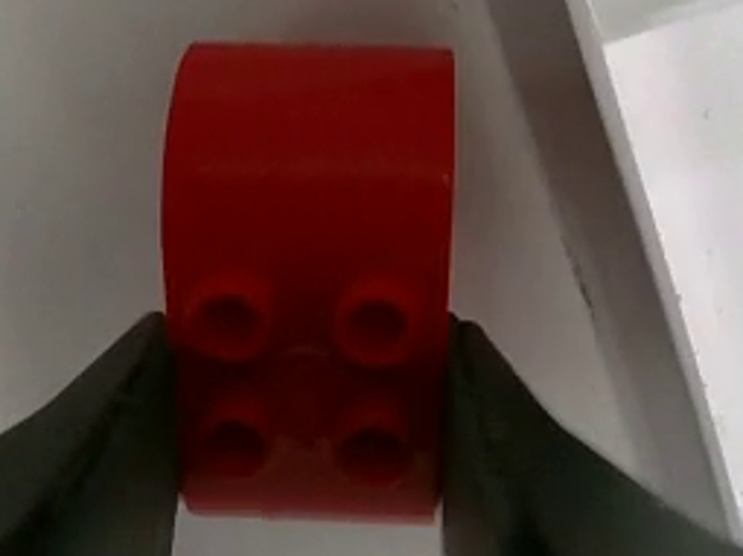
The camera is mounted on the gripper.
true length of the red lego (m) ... 0.055
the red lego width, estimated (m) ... 0.031
